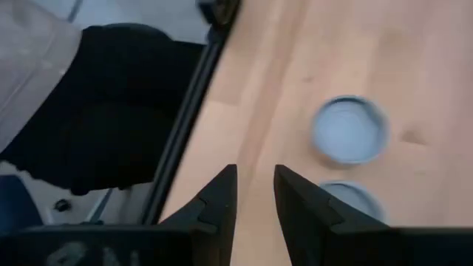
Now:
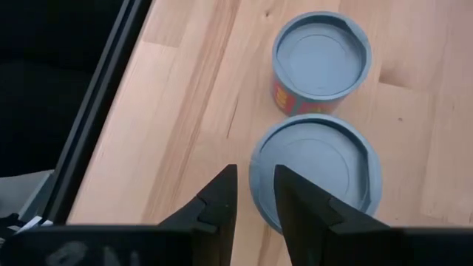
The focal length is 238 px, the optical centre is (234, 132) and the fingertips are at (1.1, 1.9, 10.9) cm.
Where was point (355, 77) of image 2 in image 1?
[375, 146]
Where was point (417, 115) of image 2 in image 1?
[434, 169]
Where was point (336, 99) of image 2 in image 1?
[360, 163]
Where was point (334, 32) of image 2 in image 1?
[359, 109]
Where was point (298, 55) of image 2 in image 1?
[331, 126]
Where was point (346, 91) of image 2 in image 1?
[368, 158]
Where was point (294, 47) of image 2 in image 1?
[328, 120]
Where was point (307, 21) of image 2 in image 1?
[338, 100]
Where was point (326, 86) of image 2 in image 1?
[352, 152]
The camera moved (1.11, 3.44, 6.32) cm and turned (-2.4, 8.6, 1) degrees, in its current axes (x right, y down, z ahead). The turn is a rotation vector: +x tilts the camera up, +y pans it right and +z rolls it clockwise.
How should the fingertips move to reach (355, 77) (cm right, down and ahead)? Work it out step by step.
Same point in image 1: (375, 146)
Lens distortion: small
Without the rotation = (375, 146) rotated by (2.4, -8.6, -1) degrees = (330, 133)
Disparity in y = 133 − 77 = 56 px
Pixels from centre = 133 − 132 = 1 px
Depth = (focal length × move down − pixels from centre × move ahead) ÷ disparity = (238 × 3.44 − 1 × 6.32) ÷ 56 = (818.72 − 6.32) ÷ 56 = 812.4 ÷ 56 = 14.5 cm
Right of the camera = (x − centre x) × depth ÷ focal length = (355 − 234) × 14.5 ÷ 238 = 7.4 cm
Down from the camera = (y − centre y) × depth ÷ focal length = (77 − 132) × 14.5 ÷ 238 = -3.4 cm
Offset = (right, down, depth) − fingertips = (7.4, -3.4, 14.5) − (1.1, 1.9, 10.9) = (6.3, -5.3, 3.6) cm
If I closed now, would that point be between the fingertips? no
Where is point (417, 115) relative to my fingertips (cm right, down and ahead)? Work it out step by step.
Same point in image 1: (434, 169)
Lens distortion: small
Without the rotation = (434, 169) rotated by (2.4, -8.6, -1) degrees = (379, 153)
Disparity in x = 379 − 417 = -38 px
Pixels from centre = 379 − 234 = 145 px
Depth = (focal length × move right − pixels from centre × move ahead) ÷ disparity = (238 × 1.11 − 145 × 6.32) ÷ (-38) = (264.18 − 916.4) ÷ (-38) = -652.22 ÷ (-38) = 17.2 cm
Right of the camera ≈ 13.4 cm
Down from the camera ≈ -1.2 cm
Offset = (right, down, depth) − fingertips = (13.4, -1.2, 17.2) − (1.1, 1.9, 10.9) = (12.3, -3.1, 6.3) cm
If I closed now, would that point be between the fingertips? no
